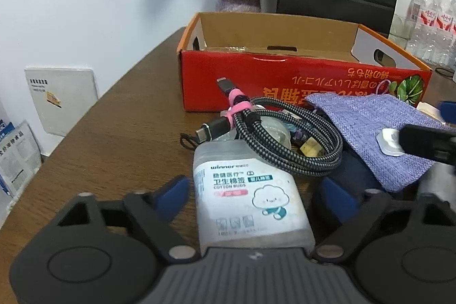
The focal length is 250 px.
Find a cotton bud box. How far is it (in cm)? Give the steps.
Pixel: (251, 194)
Edges: (194, 193), (297, 189)
Apparent size = √((297 - 194)² + (193 - 189)²) = 103 px
Real size ≈ 5.9 cm
Depth = focal length × real size / apparent size = 250 × 5.9 / 103 = 14.3 cm
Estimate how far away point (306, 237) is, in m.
0.119
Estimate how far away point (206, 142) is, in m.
0.167
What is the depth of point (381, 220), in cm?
7.6
